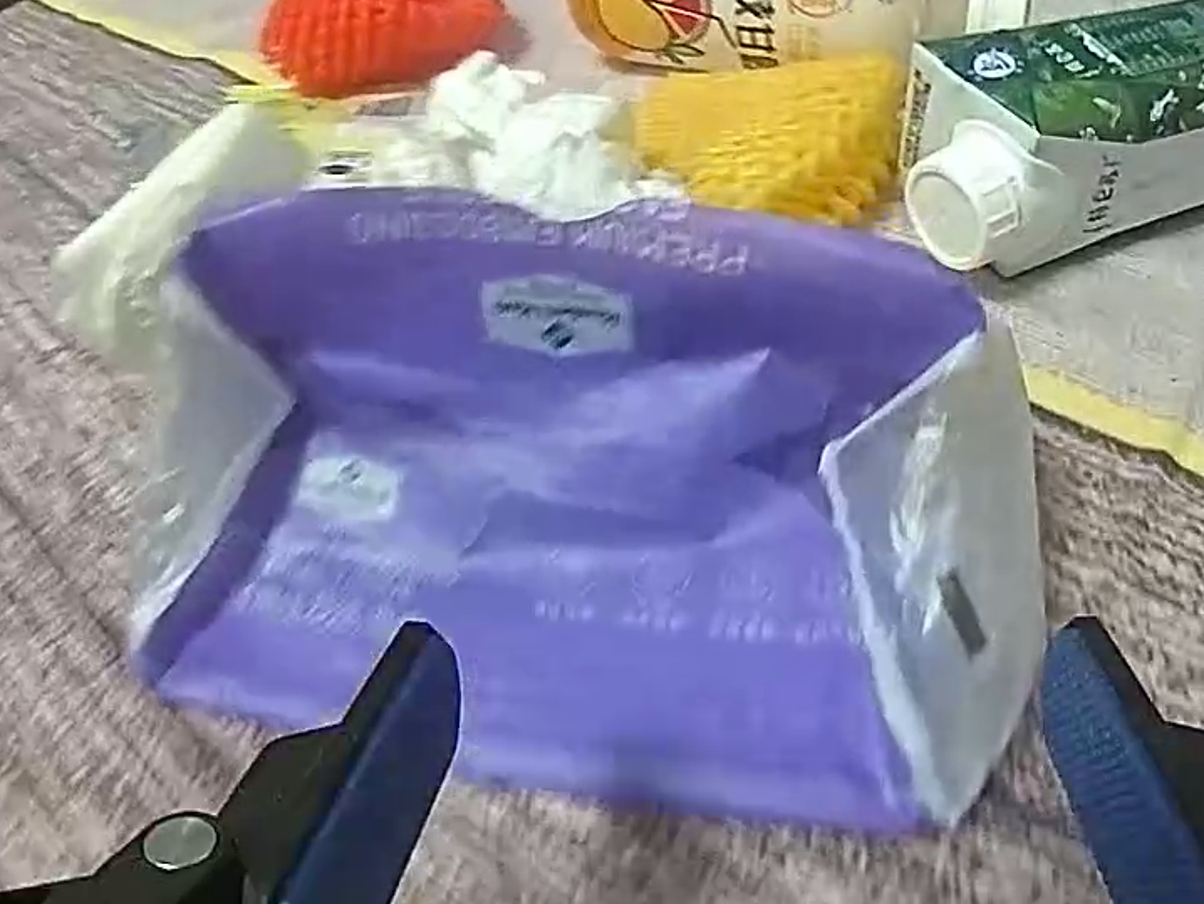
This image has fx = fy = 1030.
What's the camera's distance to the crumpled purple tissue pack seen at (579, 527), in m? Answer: Approximately 0.179 meters.
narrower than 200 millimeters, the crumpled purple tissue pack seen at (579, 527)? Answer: Yep.
